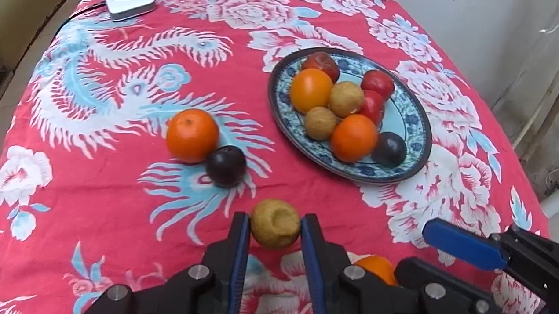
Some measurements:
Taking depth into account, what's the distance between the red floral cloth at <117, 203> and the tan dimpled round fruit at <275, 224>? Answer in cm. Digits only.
10.4
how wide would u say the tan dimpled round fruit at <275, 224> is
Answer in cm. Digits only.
2.2
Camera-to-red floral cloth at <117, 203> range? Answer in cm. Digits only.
14.8
